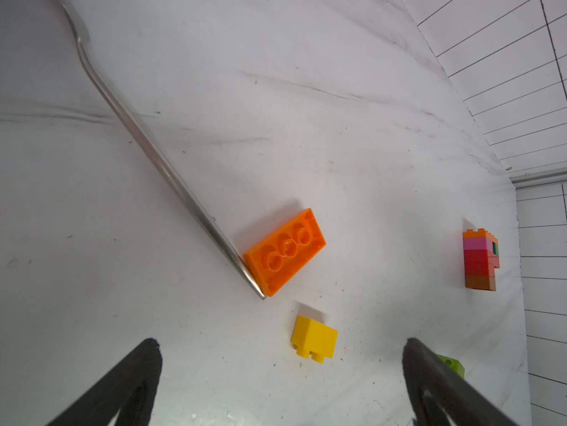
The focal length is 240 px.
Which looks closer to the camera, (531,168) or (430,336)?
(430,336)

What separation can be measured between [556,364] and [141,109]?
0.910 metres

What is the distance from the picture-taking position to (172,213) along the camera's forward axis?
13.8cm

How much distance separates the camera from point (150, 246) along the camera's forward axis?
0.129 metres

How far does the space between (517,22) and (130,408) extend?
0.634 meters

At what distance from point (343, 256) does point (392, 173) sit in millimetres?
137

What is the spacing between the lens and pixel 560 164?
0.619 m

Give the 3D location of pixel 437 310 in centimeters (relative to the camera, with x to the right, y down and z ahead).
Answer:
(20.9, 12.4, 32.8)

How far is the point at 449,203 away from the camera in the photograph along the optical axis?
40.1 centimetres

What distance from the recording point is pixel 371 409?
8.78 inches

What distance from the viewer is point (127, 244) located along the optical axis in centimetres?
12.3

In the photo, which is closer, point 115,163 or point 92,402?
point 92,402

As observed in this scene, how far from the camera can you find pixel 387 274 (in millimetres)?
266

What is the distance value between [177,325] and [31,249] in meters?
0.073

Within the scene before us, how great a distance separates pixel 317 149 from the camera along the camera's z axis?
219mm

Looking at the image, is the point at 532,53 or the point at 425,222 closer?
the point at 425,222

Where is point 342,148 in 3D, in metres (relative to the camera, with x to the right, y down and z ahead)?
(0.060, -0.061, 0.242)

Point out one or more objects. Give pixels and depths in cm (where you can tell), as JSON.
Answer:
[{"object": "metal rod", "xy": [148, 147], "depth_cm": 13.2}, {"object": "lime brick", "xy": [450, 365]}, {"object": "orange brick", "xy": [284, 251], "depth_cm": 16.9}, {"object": "yellow brick", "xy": [314, 337], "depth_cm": 17.2}]
